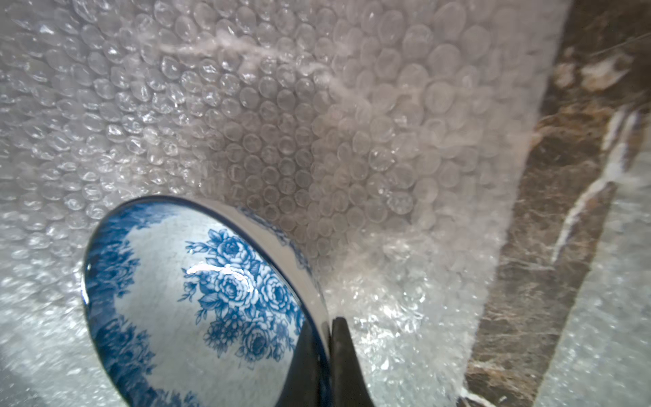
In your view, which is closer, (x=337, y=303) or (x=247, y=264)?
(x=247, y=264)

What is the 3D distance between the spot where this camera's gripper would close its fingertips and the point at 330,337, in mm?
8

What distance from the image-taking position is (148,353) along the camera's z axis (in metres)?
0.113

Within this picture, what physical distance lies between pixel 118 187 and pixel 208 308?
10.0cm

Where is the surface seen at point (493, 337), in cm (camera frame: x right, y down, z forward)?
(10.2, 7.6, 13.7)

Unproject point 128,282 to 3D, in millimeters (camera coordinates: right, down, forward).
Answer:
(-92, 35, 107)

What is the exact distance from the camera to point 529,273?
123 mm

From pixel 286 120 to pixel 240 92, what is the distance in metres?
0.028

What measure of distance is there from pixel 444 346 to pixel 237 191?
0.157 metres

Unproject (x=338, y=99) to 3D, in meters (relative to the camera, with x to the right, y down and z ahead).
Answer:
(0.007, -0.048, 0.114)

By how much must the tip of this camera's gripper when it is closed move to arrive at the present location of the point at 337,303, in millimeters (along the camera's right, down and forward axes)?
(8, 10, 53)

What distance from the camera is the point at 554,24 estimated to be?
93mm

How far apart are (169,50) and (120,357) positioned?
0.474 feet

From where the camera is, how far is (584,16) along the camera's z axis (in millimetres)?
91

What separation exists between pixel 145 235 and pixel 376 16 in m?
0.137

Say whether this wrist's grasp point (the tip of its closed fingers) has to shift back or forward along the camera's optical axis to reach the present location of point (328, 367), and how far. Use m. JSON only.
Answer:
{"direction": "back", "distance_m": 0.023}

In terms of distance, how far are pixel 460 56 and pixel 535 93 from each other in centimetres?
3.7

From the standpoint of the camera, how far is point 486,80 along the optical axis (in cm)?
10.2

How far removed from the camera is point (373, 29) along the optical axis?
10.3cm

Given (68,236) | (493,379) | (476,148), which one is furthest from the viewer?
(68,236)

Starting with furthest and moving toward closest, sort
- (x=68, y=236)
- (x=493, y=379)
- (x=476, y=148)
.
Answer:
(x=68, y=236), (x=493, y=379), (x=476, y=148)

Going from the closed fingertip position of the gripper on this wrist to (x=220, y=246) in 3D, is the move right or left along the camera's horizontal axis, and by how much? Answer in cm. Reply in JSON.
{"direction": "left", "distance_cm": 5.2}

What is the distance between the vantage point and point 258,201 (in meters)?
0.136

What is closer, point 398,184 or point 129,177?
point 398,184

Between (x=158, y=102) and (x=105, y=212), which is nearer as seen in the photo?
(x=158, y=102)

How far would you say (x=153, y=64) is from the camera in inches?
4.86

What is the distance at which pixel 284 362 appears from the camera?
11.0 centimetres
